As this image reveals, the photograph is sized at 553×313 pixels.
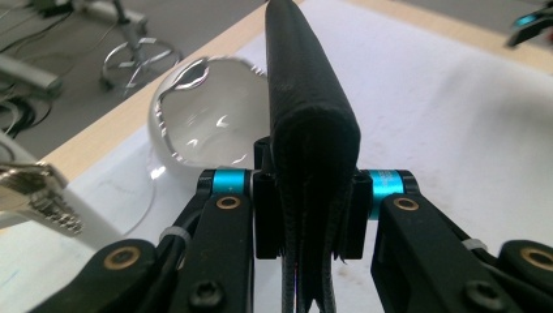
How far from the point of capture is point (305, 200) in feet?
0.244

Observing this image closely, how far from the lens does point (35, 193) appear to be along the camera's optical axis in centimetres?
12.3

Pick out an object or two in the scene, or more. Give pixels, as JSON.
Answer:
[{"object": "clear glass bowl", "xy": [201, 111]}]

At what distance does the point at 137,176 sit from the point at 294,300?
0.931 ft

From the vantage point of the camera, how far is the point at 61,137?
115.0 centimetres

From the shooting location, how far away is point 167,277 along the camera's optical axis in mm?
61

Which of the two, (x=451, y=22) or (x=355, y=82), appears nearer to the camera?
(x=355, y=82)

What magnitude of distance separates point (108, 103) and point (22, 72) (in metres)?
0.421

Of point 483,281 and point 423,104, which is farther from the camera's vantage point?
point 423,104

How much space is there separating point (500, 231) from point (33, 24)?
2225 millimetres

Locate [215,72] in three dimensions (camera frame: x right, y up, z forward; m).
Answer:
(-0.062, 0.085, 0.287)

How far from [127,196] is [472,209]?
38.2 cm

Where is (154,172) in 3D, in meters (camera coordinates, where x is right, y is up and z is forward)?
(-0.135, -0.018, 0.312)

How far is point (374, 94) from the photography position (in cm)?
41.6

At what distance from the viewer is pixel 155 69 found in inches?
50.15

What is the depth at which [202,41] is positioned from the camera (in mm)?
1559

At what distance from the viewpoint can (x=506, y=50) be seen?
514mm
